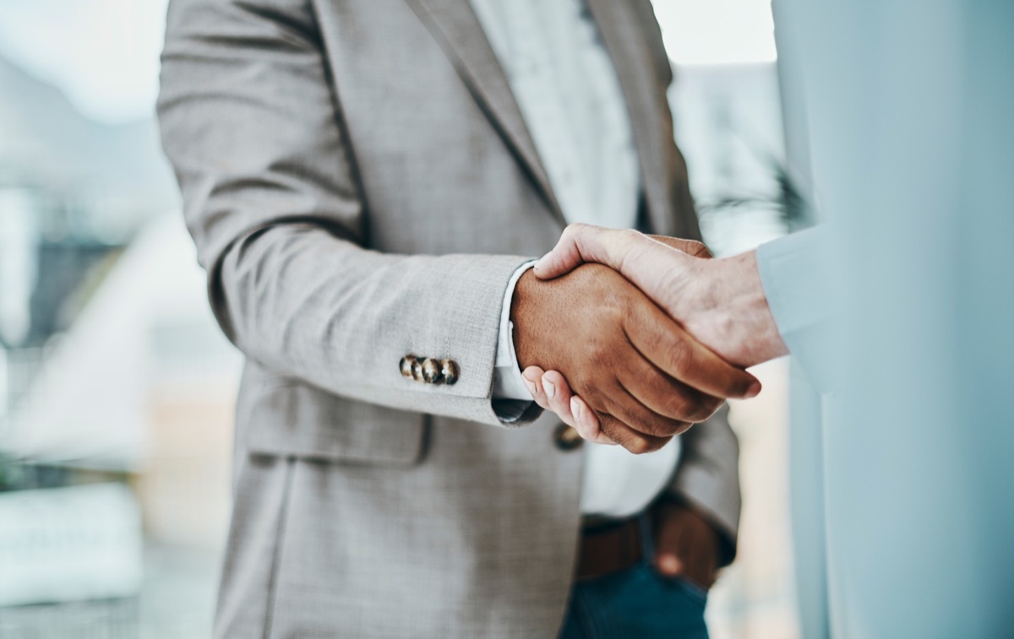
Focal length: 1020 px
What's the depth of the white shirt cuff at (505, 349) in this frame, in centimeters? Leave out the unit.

69.7

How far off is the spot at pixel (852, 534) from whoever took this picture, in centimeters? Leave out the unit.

55.9

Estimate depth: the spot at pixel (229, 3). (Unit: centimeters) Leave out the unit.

84.9

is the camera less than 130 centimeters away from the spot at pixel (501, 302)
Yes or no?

Yes.

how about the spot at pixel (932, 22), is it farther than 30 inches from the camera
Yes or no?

No.

